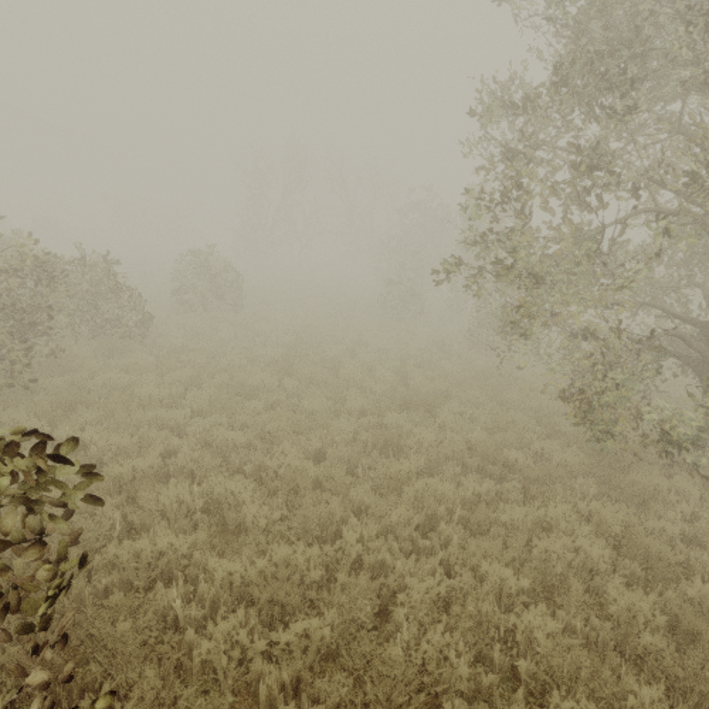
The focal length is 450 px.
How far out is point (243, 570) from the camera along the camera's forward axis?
4.96 meters

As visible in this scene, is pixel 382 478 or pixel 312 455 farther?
pixel 312 455

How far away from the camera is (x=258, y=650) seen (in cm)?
421

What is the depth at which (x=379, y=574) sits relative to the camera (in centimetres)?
522

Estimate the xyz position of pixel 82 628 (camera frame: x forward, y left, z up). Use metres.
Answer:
(4.26, 2.35, -2.36)

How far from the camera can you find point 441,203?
30.1 m

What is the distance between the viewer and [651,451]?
9.03 m

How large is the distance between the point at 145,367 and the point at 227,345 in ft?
9.73

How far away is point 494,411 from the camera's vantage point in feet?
32.7

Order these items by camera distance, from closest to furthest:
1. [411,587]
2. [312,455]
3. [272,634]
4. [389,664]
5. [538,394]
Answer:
[389,664] → [272,634] → [411,587] → [312,455] → [538,394]

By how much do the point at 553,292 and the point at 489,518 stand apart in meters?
3.67

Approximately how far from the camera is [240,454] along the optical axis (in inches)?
302

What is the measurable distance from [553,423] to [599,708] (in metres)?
6.24

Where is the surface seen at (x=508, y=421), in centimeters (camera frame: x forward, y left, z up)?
(954, -324, -138)

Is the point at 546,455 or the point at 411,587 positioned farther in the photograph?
the point at 546,455

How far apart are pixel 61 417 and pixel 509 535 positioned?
301 inches

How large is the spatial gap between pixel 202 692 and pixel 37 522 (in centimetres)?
250

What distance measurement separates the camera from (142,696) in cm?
407

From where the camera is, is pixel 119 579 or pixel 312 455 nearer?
pixel 119 579

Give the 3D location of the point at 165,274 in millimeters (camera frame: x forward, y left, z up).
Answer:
(27507, 11386, 4934)

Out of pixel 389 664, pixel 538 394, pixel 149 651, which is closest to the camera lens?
pixel 389 664

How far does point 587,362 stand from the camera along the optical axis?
765cm
